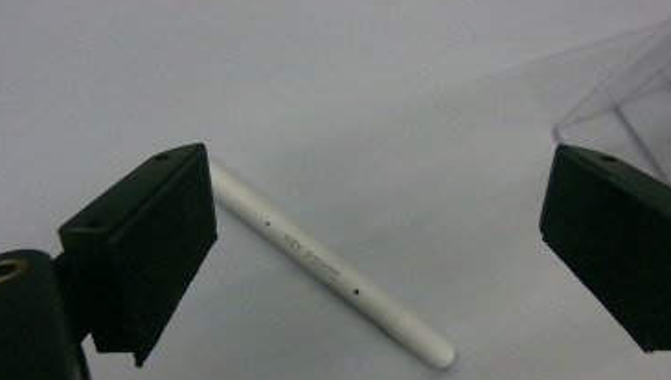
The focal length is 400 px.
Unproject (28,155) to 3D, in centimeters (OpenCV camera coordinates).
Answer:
(-15.3, -1.7, 20.3)

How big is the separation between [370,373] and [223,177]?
0.365 ft

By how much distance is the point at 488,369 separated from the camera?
0.170 m

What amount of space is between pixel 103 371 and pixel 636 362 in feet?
0.750

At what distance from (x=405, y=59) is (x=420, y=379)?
0.166m

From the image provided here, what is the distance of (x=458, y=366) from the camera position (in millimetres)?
171

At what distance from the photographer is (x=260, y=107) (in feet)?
0.702

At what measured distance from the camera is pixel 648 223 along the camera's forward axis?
69 mm

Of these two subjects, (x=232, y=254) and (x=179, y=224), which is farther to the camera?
(x=232, y=254)

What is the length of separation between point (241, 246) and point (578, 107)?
0.643 feet

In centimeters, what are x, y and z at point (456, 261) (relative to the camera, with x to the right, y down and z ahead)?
(5.7, 3.4, 18.7)

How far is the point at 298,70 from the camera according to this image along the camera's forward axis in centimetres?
22.3

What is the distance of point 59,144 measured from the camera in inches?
8.08

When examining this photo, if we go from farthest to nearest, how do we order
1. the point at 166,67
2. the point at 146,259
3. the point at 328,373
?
the point at 166,67
the point at 328,373
the point at 146,259

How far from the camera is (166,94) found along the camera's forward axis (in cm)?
21.6

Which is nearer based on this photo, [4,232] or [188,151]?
[188,151]

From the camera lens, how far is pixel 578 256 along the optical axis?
0.285 ft

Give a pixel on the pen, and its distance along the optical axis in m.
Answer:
(329, 268), 0.176 m
